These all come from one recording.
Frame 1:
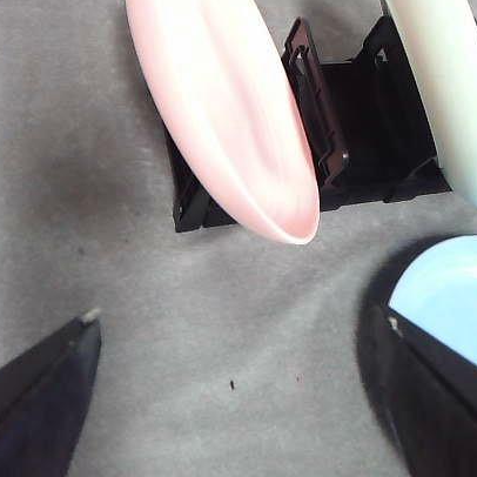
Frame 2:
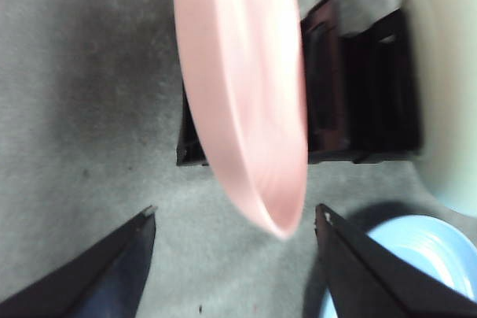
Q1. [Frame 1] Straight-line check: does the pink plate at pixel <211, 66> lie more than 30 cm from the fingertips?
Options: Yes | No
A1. No

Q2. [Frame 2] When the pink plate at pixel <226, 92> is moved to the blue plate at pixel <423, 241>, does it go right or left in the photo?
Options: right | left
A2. right

